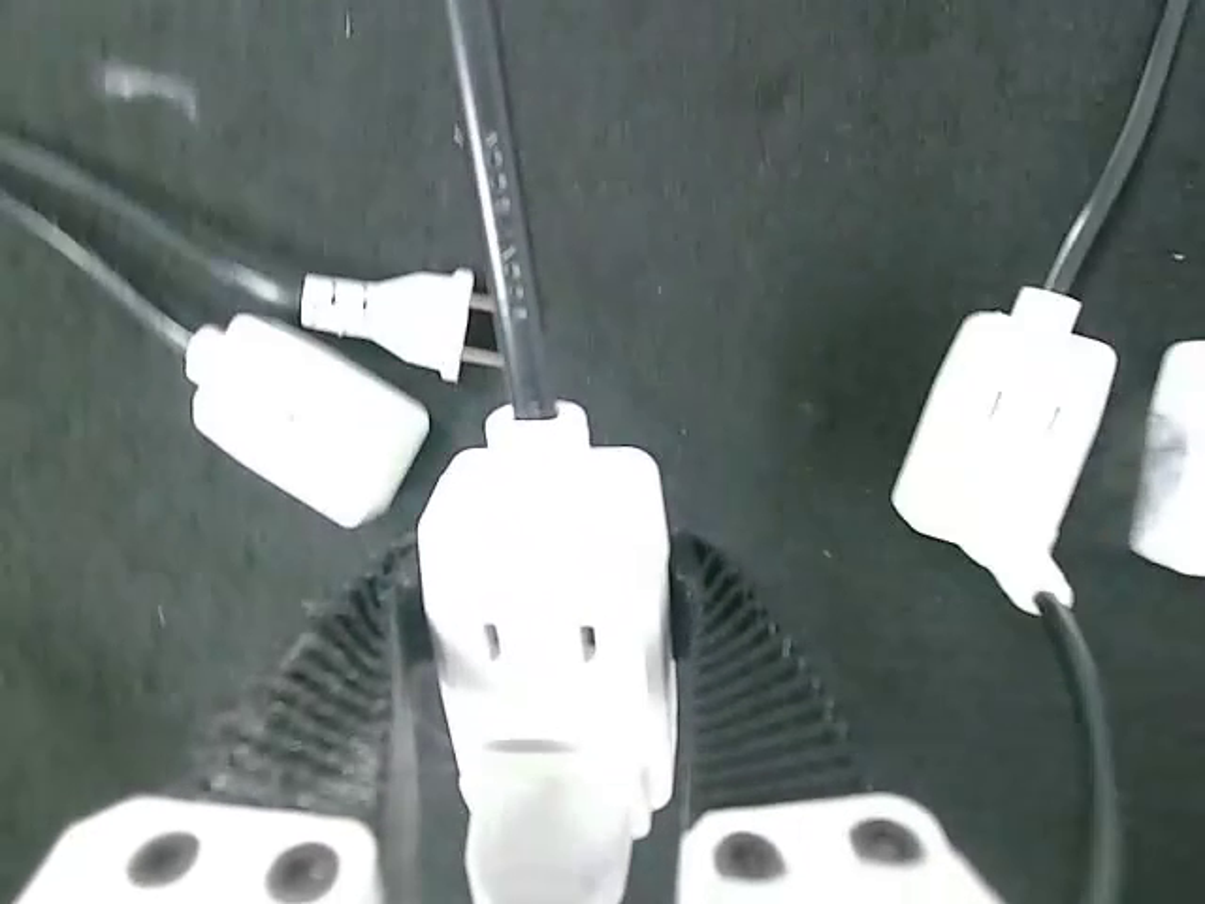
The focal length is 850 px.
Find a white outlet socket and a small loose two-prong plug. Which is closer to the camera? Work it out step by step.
White outlet socket: pixel (543, 641), depth ≈ 11.2 cm
Small loose two-prong plug: pixel (400, 317), depth ≈ 18.7 cm
Depths: 11.2 < 18.7
Answer: white outlet socket
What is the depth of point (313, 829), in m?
0.076
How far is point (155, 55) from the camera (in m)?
0.202
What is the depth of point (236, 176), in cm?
20.4
